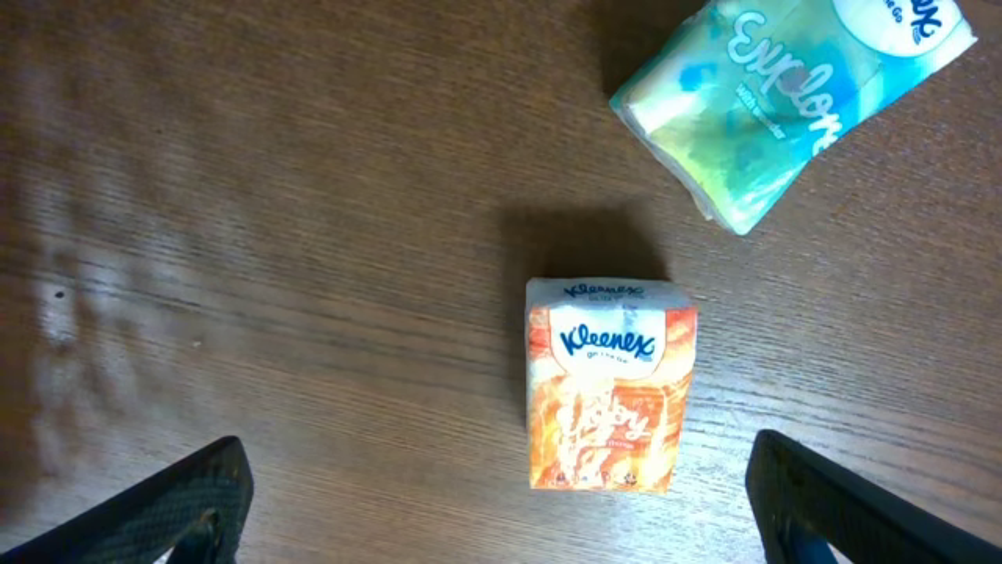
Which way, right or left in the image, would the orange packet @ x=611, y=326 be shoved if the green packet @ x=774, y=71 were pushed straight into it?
Left
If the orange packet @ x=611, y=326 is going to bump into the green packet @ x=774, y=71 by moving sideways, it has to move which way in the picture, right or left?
Right
